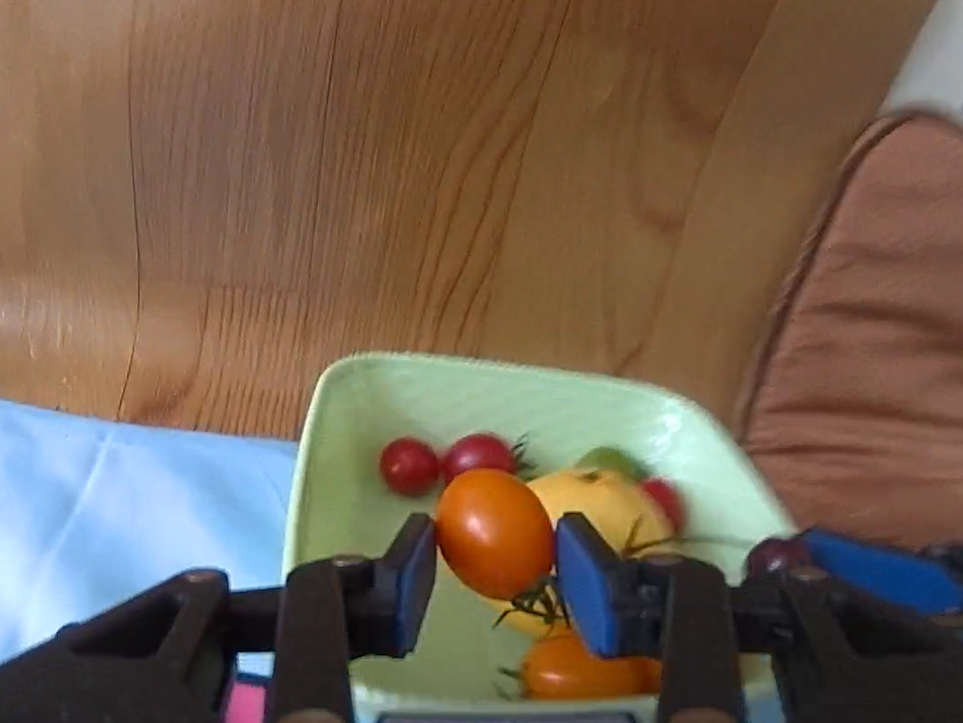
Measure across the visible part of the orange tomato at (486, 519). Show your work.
Physical size: about 3.1 cm
Edge pixels: (463, 472), (523, 591)
Size in pixels = sqrt((523 - 463)^2 + (591 - 472)^2) = 133 px
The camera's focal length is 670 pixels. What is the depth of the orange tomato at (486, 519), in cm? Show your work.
Distance = focal length * physical size / size in pixels = 670 * 3.1 / 133 = 15.6 cm
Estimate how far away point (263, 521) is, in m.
0.242
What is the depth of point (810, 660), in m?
0.073
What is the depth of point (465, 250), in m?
0.310
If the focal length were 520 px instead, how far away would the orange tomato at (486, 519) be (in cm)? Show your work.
Distance = focal length * physical size / size in pixels = 520 * 3.1 / 133 = 12.1 cm
